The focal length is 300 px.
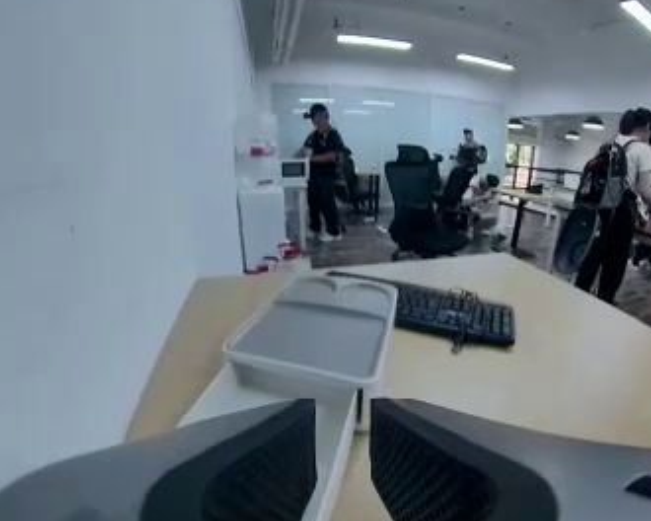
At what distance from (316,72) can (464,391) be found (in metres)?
5.242

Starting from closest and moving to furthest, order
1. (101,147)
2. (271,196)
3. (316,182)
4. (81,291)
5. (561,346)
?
1. (81,291)
2. (101,147)
3. (561,346)
4. (271,196)
5. (316,182)

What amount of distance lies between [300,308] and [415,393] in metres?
0.206

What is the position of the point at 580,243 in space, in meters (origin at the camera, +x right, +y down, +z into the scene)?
(1.521, -0.094, 1.439)

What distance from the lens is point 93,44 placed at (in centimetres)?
26.4

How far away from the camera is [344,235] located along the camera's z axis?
3.770 metres

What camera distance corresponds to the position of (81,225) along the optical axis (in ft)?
0.918

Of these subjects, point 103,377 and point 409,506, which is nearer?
point 409,506

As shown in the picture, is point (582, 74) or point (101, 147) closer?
point (101, 147)

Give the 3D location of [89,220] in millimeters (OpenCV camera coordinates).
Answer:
(-274, -46, 297)

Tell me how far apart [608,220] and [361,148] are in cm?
407.9

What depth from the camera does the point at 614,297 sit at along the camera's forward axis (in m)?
1.417

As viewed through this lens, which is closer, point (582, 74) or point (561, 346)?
point (561, 346)

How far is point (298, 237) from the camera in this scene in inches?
133.24

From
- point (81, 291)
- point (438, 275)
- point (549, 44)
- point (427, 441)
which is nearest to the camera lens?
point (427, 441)

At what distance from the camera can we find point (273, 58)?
13.513ft

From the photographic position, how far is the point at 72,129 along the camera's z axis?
25.1 cm

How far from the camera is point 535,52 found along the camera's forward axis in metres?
4.141

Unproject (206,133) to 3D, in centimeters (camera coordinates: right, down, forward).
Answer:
(-41.6, -44.0, 95.2)

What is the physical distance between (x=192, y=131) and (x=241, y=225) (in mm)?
1050

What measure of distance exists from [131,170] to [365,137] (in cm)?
493.5

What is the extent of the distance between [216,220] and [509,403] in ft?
3.488

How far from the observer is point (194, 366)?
439mm
